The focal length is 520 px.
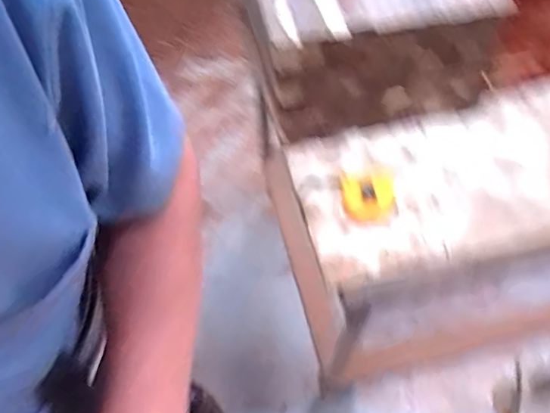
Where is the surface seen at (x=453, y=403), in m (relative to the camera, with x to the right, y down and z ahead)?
(0.430, 0.474, 1.254)

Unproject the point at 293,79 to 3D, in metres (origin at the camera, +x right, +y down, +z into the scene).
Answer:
(0.023, -0.154, 0.624)

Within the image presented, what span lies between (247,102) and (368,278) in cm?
116.3

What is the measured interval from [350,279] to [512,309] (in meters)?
0.770

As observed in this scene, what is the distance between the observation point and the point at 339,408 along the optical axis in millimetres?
1216

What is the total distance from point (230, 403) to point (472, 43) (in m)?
1.025

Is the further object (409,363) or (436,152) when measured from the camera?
(409,363)

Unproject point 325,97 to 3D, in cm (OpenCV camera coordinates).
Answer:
(6.8, -14.6, 69.2)

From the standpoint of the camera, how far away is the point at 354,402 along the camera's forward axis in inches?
47.60

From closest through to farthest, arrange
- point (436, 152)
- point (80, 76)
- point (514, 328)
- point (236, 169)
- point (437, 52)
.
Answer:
point (80, 76), point (437, 52), point (436, 152), point (514, 328), point (236, 169)

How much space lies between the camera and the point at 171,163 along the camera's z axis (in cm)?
36.8

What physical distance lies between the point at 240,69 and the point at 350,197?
118.7 centimetres

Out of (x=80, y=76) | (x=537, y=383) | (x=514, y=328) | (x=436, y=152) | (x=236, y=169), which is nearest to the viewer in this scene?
(x=80, y=76)

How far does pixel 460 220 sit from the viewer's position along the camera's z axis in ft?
2.199

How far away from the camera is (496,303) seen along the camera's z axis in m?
1.253

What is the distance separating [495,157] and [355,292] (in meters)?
0.283

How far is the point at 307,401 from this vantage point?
4.072 ft

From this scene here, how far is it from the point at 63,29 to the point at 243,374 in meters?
1.203

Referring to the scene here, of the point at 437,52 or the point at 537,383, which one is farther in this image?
the point at 537,383

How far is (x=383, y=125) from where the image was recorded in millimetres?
746

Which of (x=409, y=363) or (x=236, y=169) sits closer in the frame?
(x=409, y=363)

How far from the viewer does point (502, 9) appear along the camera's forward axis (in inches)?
23.82

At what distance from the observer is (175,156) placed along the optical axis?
14.50 inches
